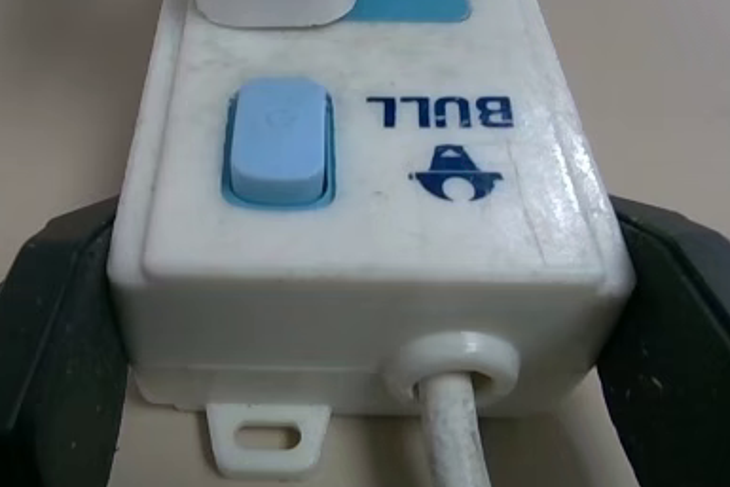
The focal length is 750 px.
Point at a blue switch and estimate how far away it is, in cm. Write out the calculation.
Pixel: (281, 143)
Opposite edges: (226, 144), (332, 144)
Size in pixels = 332 - 226 = 106 px
True size ≈ 1.3 cm
Depth = focal length × true size / size in pixels = 750 × 1.3 / 106 = 9.2 cm
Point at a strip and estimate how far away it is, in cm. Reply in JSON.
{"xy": [372, 179], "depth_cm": 8.8}
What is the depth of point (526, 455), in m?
0.100
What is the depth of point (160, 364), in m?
0.091
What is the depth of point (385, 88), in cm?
9.8
